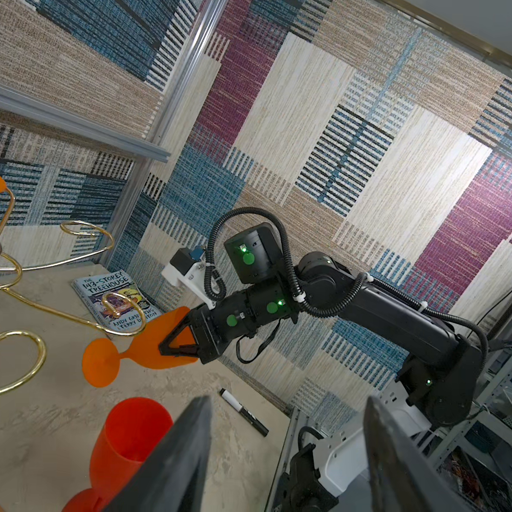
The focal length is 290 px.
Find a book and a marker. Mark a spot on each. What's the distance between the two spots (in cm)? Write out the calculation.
Book: at (92, 286), depth ~ 72.7 cm
Marker: at (231, 400), depth ~ 68.8 cm
Offset in the image plane ~ 43.8 cm
Depth offset = 72.7 - 68.8 = 3.9 cm
Straight-line distance = sqrt(offset in the image plane**2 + depth offset**2) = sqrt(43.8**2 + 3.9**2) = 44.0 cm
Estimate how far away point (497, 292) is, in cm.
68.8
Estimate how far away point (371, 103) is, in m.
0.695
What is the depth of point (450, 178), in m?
0.676
